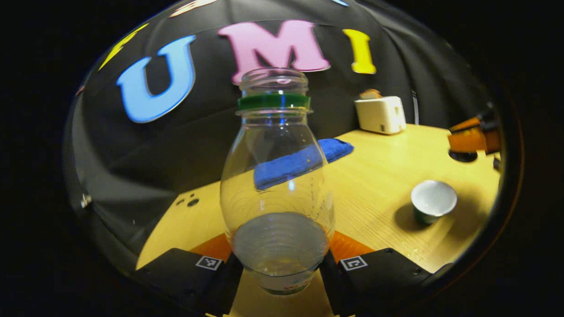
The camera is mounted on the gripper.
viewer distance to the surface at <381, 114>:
41.8 cm
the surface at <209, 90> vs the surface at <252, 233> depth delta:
27.7 cm
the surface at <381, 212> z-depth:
17.8 cm
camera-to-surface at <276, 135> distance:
7.6 cm
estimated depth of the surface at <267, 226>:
7.0 cm
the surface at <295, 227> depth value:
7.1 cm
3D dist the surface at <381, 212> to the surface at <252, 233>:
20.9 cm
